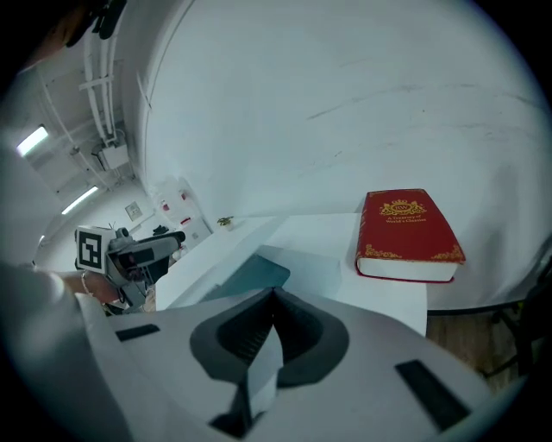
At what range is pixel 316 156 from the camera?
1.271ft

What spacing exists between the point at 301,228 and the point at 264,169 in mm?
295

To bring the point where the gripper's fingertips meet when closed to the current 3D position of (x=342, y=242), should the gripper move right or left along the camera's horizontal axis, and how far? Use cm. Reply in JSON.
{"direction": "right", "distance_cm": 17.1}

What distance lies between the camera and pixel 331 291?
20.2 cm

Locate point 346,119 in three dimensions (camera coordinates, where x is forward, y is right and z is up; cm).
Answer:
(27.9, 19.9, 28.8)

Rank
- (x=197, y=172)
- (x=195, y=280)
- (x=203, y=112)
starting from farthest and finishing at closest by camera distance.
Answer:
(x=197, y=172) > (x=203, y=112) > (x=195, y=280)

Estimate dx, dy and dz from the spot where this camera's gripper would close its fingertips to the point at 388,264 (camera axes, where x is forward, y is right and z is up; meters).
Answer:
(0.048, 0.179, -0.010)

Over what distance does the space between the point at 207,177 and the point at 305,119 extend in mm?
703

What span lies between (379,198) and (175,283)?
76.2cm

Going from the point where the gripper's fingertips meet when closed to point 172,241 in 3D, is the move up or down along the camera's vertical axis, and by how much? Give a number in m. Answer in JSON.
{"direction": "up", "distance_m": 0.024}

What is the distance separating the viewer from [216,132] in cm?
53.6

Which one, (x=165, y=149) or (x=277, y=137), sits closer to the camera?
(x=277, y=137)

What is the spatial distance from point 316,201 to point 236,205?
48.3 centimetres

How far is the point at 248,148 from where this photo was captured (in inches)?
19.91

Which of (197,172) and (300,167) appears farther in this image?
(197,172)

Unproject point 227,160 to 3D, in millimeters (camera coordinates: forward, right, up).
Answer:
(605, -243, 320)

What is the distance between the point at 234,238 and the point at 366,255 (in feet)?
1.710

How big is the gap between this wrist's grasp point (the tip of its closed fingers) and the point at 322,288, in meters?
0.157

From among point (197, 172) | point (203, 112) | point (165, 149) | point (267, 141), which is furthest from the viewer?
point (165, 149)

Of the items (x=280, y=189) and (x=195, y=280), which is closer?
(x=195, y=280)

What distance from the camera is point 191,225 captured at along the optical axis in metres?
1.118

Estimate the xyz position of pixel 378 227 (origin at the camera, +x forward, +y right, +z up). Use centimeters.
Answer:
(21.6, 20.3, -0.9)

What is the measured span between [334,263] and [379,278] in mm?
92

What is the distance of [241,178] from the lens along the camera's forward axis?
62.6 centimetres

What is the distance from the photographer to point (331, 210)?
0.461m

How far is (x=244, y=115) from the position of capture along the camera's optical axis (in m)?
0.421

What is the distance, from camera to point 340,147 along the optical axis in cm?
33.3
